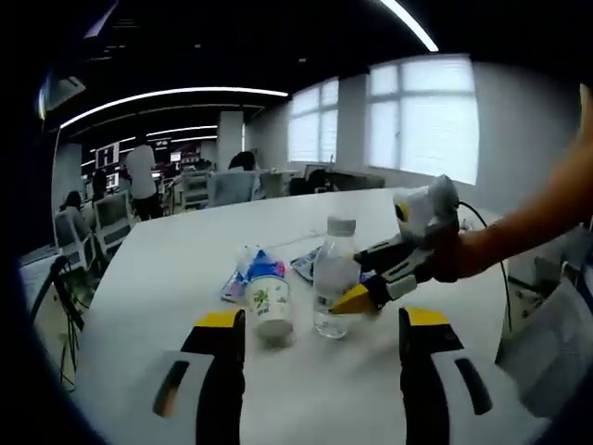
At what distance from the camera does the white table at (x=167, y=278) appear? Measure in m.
The white table at (x=167, y=278) sits about 0.34m away.
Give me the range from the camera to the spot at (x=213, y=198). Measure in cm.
Approximately 140cm.
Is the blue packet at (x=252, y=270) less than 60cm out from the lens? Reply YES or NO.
YES
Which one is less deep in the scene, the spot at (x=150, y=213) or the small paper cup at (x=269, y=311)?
The small paper cup at (x=269, y=311) sits closer.
